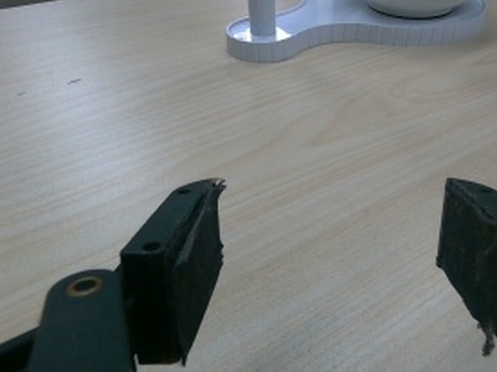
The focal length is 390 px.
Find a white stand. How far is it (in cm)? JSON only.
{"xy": [334, 18], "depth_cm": 31.5}
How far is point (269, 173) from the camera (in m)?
0.193
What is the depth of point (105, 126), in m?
0.222
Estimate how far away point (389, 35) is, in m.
0.308
